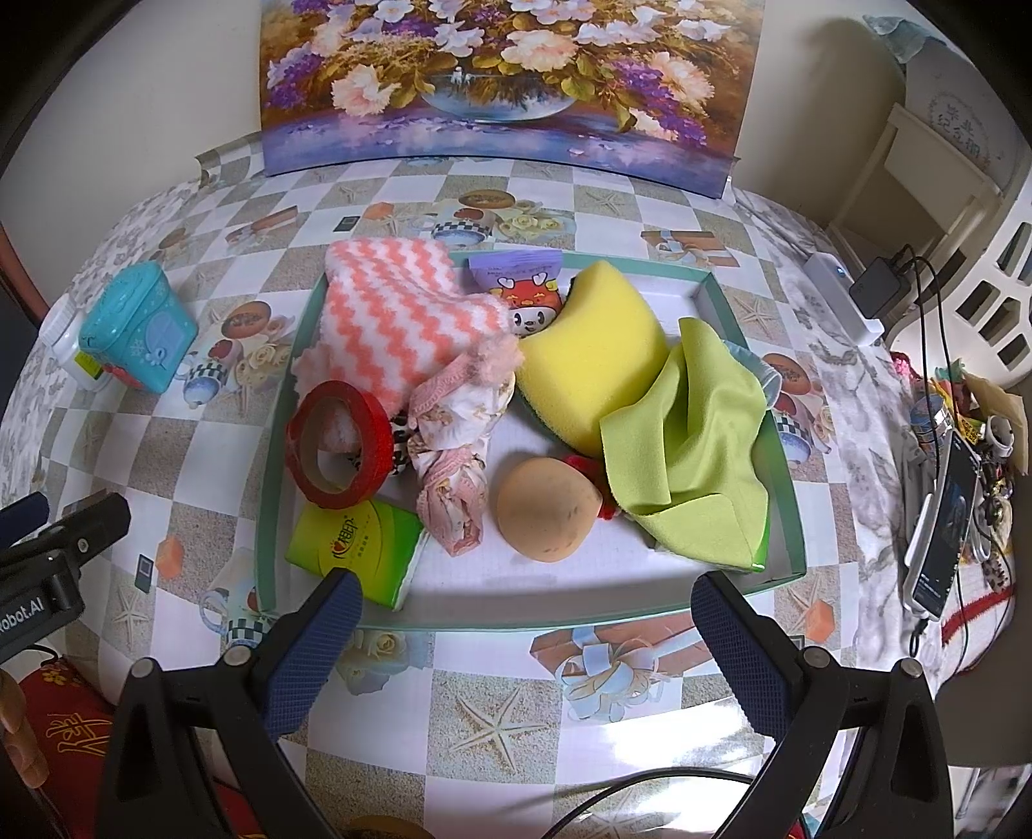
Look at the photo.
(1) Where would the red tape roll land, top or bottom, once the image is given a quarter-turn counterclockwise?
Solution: bottom
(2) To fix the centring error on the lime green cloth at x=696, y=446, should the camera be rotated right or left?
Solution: right
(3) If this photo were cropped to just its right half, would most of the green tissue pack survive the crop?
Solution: no
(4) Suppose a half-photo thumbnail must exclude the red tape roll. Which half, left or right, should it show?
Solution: right
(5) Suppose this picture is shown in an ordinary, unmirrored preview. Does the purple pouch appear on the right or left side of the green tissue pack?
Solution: right
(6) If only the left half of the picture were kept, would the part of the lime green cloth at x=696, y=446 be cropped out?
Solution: yes
